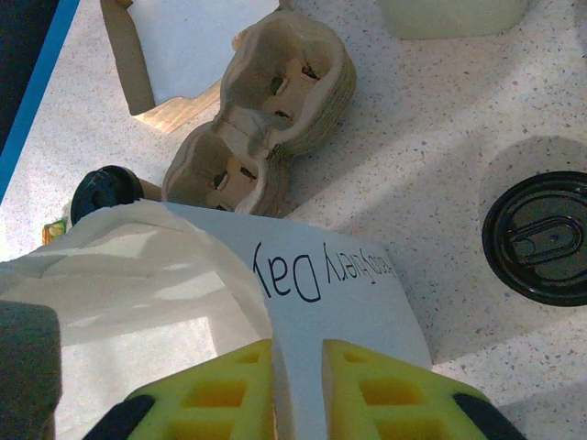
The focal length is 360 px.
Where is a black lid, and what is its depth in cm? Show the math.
Location: (541, 236)
Edge pixels: (534, 176), (534, 300)
Apparent size = 300 - 176 = 124 px
Actual size ~ 8.5 cm
Distance from the camera = focal length * actual size / apparent size = 360 * 8.5 / 124 = 24.7 cm
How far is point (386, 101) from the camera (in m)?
0.34
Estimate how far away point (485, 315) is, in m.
0.29
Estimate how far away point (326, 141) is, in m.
0.36
